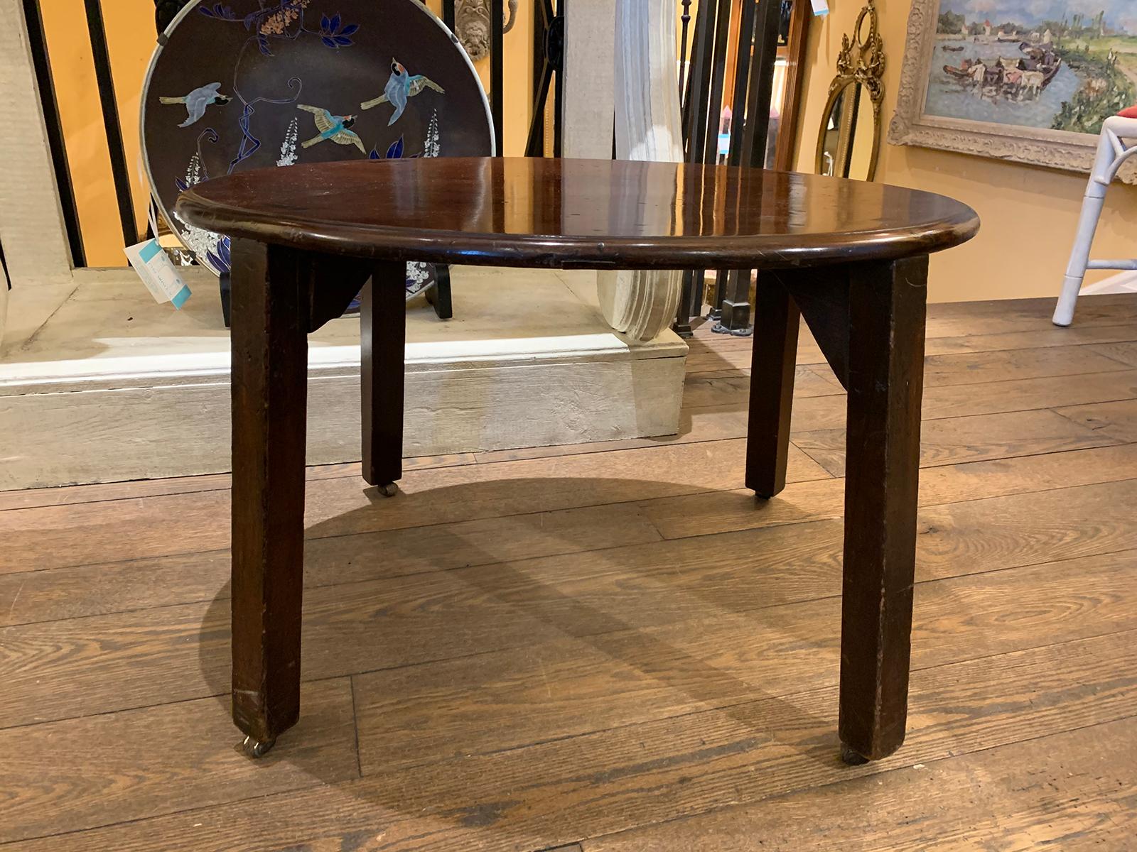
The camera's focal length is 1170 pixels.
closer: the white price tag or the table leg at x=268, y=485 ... table leg
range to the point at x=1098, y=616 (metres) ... 1.39
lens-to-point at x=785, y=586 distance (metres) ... 1.43
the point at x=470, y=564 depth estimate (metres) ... 1.46
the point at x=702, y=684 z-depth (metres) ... 1.25
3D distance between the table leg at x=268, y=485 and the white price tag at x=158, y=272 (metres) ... 0.58
